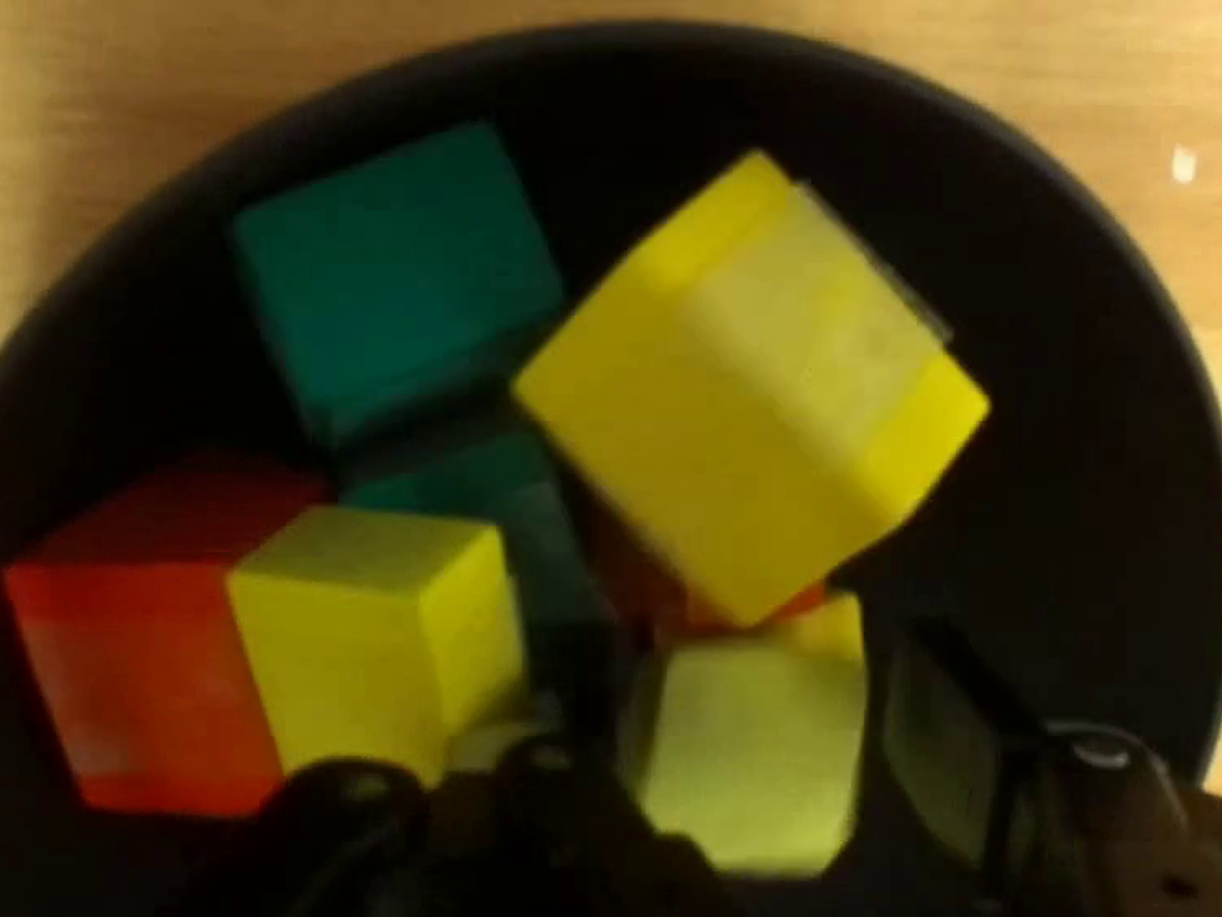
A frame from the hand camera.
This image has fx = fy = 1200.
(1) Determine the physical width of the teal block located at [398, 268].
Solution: 3.4 centimetres
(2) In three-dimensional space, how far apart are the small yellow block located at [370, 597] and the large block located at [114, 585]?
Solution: 3.3 centimetres
